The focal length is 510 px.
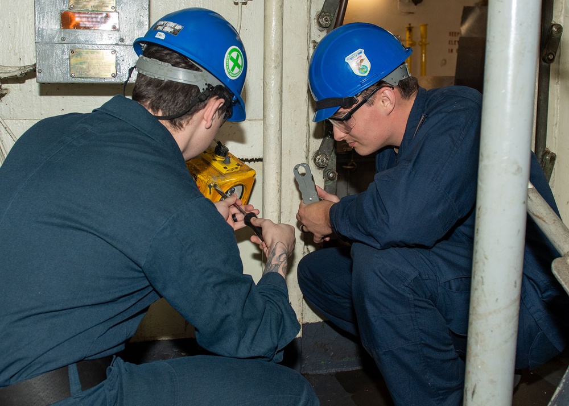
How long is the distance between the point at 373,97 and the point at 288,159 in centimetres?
49

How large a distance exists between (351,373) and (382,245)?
902mm

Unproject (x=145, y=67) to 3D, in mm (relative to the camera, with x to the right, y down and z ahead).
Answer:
(-379, -371, 1403)

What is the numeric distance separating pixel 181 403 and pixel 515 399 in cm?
147

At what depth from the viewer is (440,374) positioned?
1.67 metres

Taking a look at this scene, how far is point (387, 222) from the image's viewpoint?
161 centimetres

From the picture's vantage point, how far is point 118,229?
3.62 feet

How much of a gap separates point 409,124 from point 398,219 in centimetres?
38

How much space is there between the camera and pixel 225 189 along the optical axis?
187 cm

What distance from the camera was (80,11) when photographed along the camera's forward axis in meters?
1.85

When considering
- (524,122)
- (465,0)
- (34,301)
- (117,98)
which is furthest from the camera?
(465,0)

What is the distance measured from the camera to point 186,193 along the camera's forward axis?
117 centimetres

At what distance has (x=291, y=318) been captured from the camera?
4.60 feet

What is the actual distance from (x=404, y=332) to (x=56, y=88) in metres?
1.59

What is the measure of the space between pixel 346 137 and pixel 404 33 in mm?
2868

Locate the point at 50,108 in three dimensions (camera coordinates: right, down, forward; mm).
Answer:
(-926, -373, 2035)

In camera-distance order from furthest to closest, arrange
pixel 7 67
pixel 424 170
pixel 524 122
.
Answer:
1. pixel 7 67
2. pixel 424 170
3. pixel 524 122

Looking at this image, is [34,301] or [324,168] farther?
[324,168]

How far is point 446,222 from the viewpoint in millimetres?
1614

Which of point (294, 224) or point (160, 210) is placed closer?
point (160, 210)

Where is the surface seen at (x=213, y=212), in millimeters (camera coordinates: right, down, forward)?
(-166, 23, 1207)

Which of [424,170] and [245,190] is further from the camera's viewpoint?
[245,190]

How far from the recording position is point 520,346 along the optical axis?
1624 millimetres
